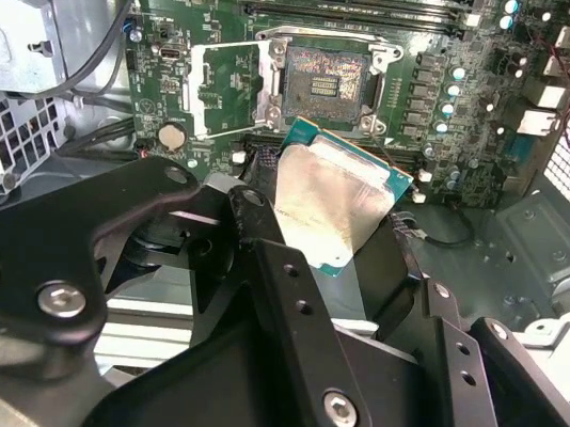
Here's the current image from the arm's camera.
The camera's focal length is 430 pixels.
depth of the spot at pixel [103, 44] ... 0.260 m
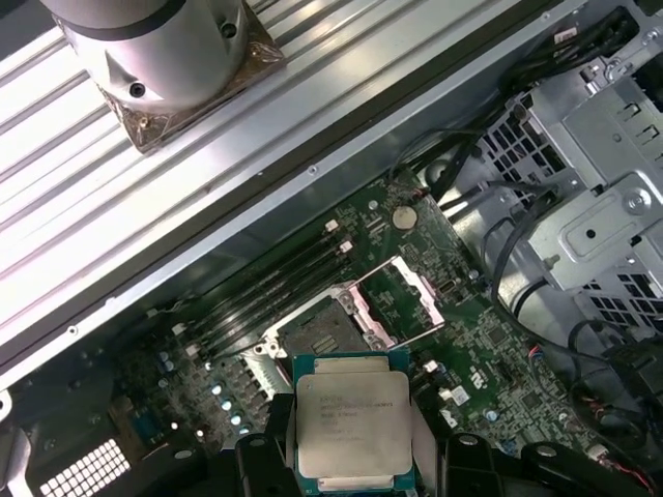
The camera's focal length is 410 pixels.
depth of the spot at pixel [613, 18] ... 0.232 m
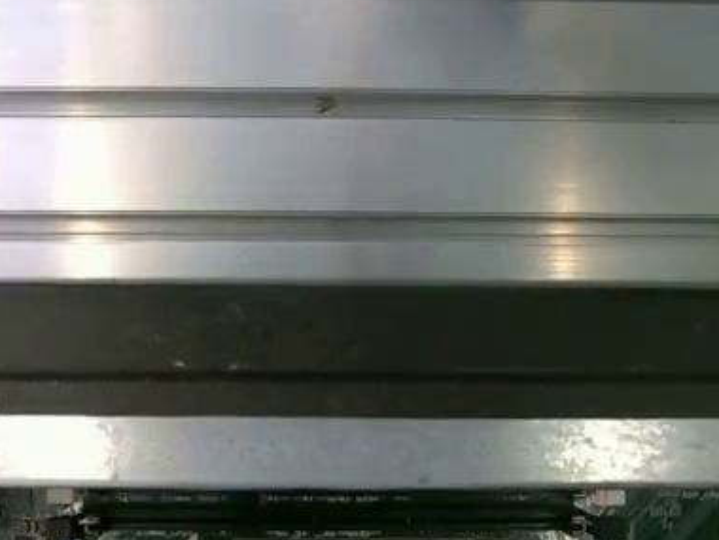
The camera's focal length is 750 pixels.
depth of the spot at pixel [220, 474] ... 0.066 m
